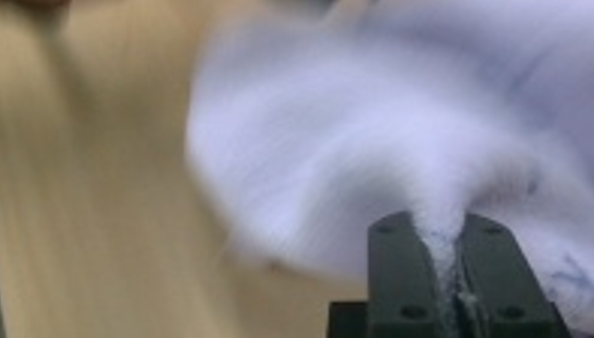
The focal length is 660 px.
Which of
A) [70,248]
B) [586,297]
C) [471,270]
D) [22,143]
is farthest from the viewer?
[22,143]

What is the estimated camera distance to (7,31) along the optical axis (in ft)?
1.187

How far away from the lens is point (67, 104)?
0.301m

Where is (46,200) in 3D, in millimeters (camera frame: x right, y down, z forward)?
(-93, 13, 259)

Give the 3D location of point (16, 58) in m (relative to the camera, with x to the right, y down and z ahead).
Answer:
(-0.134, -0.052, 0.341)

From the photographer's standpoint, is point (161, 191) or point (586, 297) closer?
point (586, 297)

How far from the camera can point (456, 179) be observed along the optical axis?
4.63 inches

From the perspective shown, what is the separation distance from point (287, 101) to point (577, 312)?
0.282 ft

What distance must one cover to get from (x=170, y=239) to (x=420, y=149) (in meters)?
0.123

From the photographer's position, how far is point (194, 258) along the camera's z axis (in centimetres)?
21.7

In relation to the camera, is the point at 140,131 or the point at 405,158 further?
the point at 140,131

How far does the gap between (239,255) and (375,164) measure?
95 millimetres

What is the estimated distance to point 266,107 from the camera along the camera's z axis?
16.8cm

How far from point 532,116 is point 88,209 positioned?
0.528 feet

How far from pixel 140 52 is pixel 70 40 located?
46 millimetres

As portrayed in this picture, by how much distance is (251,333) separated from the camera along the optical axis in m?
0.190

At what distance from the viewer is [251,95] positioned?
17.4 centimetres

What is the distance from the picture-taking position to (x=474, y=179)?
0.122 m

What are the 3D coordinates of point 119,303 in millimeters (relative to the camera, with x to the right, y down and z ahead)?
(-56, 43, 214)

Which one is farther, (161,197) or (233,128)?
(161,197)

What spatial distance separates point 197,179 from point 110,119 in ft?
0.207

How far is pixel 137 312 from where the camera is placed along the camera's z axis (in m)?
0.209

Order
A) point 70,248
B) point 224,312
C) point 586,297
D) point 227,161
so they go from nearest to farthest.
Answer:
point 586,297, point 227,161, point 224,312, point 70,248
